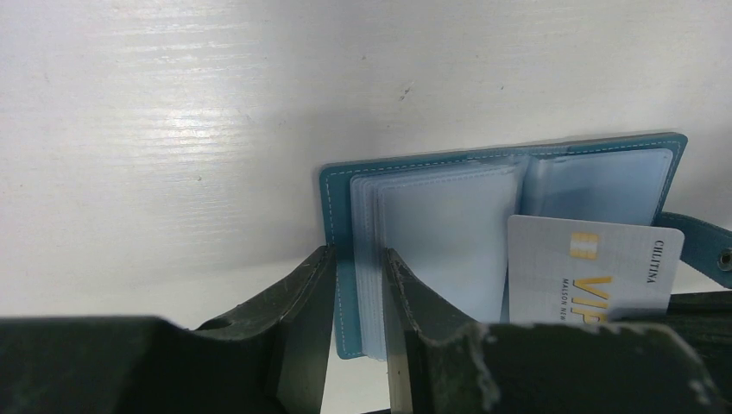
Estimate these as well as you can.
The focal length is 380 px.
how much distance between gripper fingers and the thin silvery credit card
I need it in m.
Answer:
~0.088 metres
